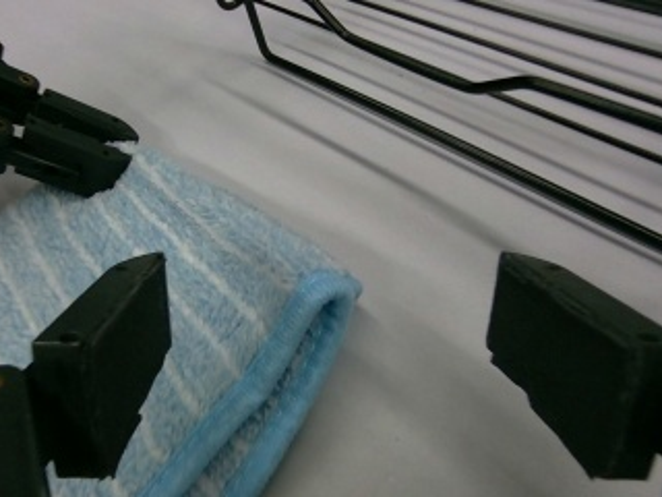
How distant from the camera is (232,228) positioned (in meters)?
0.143

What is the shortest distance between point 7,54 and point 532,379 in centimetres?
34.4

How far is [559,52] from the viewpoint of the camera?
19.6cm

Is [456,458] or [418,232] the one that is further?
[418,232]

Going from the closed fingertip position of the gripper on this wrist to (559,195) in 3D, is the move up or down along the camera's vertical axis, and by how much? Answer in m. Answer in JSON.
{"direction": "up", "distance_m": 0.024}

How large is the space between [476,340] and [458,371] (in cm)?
1.1

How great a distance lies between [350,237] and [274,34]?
135 millimetres

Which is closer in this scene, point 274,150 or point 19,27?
point 274,150

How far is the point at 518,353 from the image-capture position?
90 millimetres

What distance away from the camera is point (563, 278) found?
8.5cm

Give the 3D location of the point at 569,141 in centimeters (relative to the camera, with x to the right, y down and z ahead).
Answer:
(8.7, -3.9, 17.2)

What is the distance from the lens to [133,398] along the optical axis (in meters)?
0.074

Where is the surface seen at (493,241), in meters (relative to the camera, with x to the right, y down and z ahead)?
(0.054, -0.002, 0.156)

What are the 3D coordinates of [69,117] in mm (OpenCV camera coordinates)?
(-105, -53, 171)

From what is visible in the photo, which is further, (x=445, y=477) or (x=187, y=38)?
(x=187, y=38)

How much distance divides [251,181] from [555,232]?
11.3 centimetres

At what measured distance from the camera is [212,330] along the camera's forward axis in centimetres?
12.7

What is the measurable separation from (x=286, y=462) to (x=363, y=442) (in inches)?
0.90

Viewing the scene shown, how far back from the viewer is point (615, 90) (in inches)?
7.12

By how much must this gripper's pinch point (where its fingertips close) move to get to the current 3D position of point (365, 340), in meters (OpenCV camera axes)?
(0.012, 0.023, 0.031)

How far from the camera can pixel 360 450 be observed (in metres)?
0.128

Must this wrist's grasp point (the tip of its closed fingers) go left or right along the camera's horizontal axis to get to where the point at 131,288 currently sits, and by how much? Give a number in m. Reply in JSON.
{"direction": "left", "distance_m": 0.032}

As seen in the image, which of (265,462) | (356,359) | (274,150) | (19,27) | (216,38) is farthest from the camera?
(19,27)

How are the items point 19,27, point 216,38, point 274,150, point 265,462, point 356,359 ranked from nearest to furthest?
point 265,462 → point 356,359 → point 274,150 → point 216,38 → point 19,27

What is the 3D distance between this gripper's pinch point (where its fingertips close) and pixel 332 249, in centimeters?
5.0

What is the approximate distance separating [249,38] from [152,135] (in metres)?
0.077

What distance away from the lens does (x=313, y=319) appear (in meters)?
0.121
